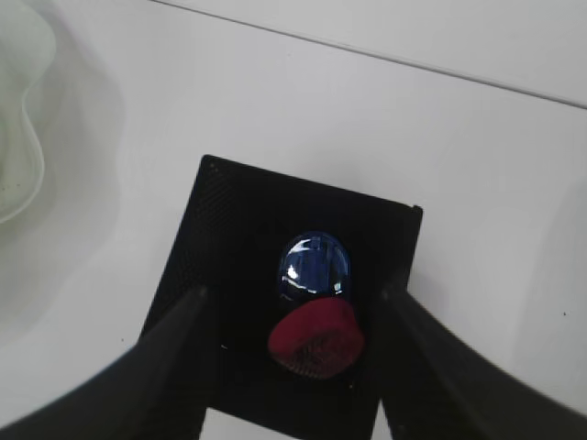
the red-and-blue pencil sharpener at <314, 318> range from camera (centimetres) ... 11.6
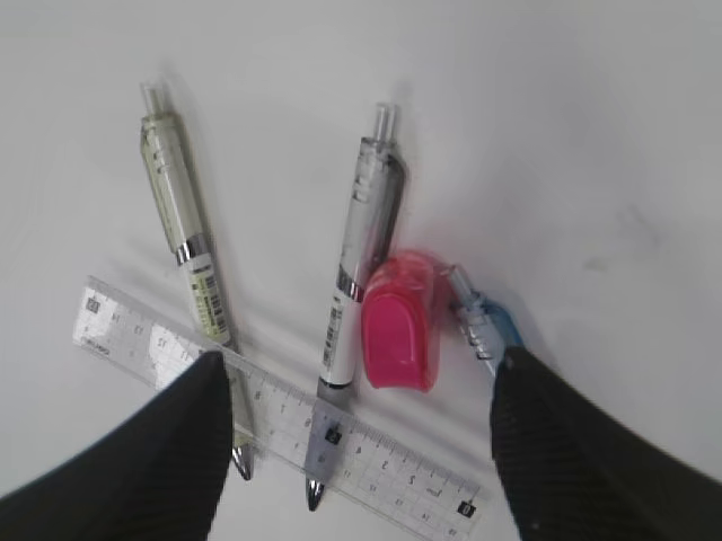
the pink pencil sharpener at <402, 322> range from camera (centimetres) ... 15.0
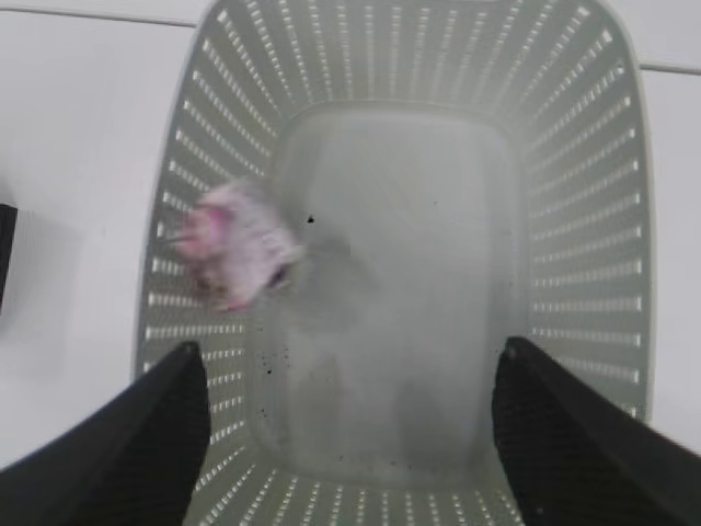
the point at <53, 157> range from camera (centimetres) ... 27.6
